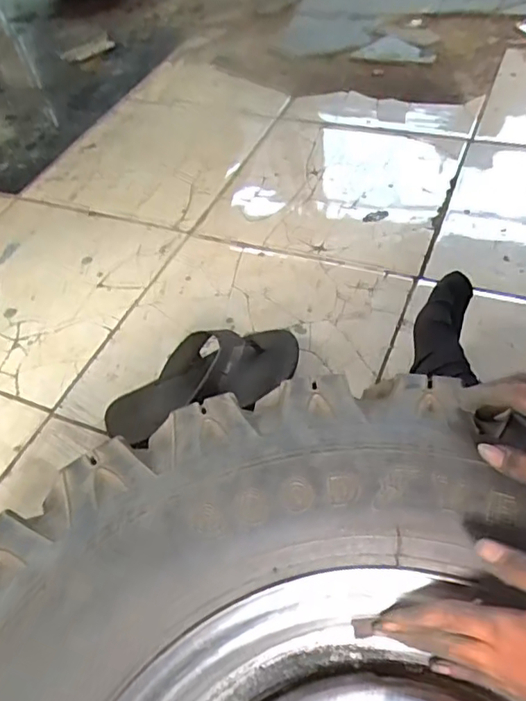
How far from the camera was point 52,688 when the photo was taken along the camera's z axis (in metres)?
0.351

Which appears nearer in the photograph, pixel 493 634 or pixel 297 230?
pixel 493 634

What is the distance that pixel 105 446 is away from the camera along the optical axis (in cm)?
46.3

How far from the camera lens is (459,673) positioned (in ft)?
1.280

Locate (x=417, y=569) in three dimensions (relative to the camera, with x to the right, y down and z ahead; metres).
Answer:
(0.110, 0.157, 0.398)

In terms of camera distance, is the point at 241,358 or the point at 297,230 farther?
the point at 297,230

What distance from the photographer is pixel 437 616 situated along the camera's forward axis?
373 mm

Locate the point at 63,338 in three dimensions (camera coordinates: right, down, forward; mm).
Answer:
(-293, -18, 817)

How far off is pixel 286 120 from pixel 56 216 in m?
0.478

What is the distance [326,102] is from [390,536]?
0.916 meters

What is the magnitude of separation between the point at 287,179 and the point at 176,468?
679 mm

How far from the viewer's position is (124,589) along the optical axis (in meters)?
0.379

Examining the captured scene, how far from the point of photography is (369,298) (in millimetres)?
815

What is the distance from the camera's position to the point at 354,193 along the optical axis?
103.0cm

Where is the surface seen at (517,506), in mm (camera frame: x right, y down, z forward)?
(180, 110, 393)

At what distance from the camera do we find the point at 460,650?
370 mm

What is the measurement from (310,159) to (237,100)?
0.246m

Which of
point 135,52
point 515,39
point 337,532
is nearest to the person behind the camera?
point 337,532

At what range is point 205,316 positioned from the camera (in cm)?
83.0

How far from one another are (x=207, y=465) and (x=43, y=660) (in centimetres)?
16.5

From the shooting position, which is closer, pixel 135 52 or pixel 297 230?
pixel 297 230

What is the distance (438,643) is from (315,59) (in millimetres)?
1115

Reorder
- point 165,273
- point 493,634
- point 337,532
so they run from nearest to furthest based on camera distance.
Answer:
1. point 493,634
2. point 337,532
3. point 165,273
